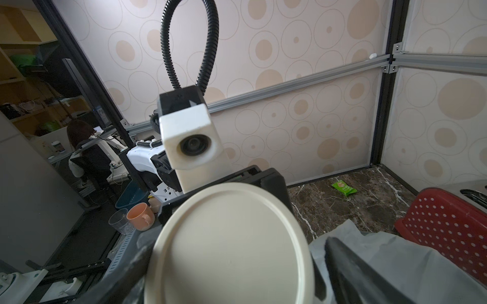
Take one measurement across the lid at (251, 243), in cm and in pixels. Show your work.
Actual size ~ 7.9 cm
Edge pixels: (155, 243), (307, 243)
Apparent size = 307 - 155 = 152 px
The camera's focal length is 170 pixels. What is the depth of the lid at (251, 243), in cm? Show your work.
Distance from the camera = focal length * actual size / apparent size = 170 * 7.9 / 152 = 8.8 cm
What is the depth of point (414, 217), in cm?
46.9
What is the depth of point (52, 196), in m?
2.014
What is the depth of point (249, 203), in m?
0.101
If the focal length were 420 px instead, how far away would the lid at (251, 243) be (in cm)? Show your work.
Distance from the camera = focal length * actual size / apparent size = 420 * 7.9 / 152 = 21.8 cm
